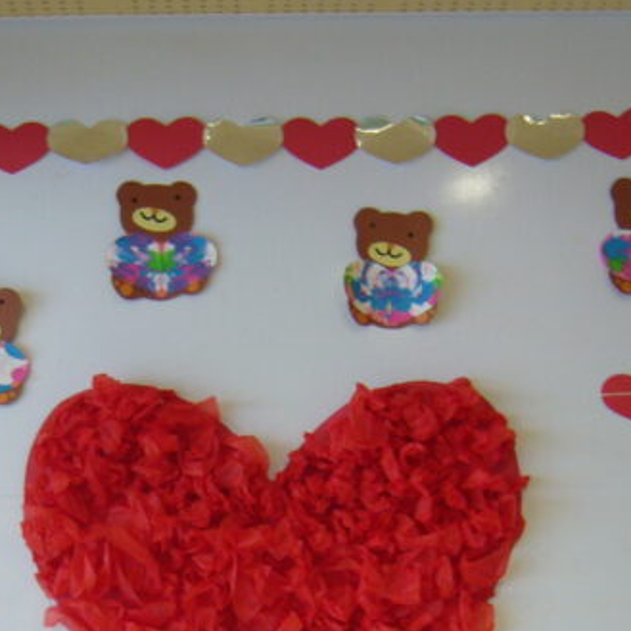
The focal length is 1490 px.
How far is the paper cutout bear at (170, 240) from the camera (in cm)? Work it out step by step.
Opposite edges: (163, 183), (163, 300)
Actual size ≈ 19.0 cm
Apparent size = 300 - 183 = 117 px
Depth = focal length * actual size / apparent size = 1490 * 19.0 / 117 = 242.0 cm
